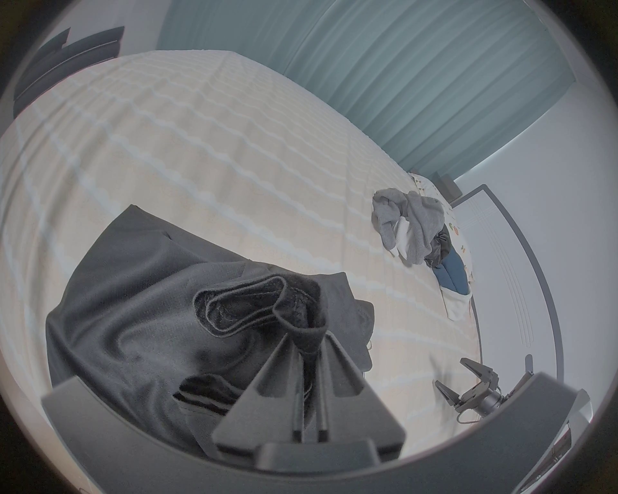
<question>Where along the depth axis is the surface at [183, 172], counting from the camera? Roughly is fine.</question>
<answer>17 cm.</answer>
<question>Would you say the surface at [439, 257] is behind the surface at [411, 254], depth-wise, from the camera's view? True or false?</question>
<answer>True</answer>
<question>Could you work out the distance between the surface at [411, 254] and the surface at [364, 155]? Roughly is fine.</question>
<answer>Close to 46 cm.</answer>
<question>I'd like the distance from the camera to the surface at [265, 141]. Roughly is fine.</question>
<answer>Its depth is about 28 cm.</answer>
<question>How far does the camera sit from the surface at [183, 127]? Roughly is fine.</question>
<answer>About 19 cm.</answer>
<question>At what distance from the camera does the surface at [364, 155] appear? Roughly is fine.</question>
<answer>59 cm from the camera.</answer>
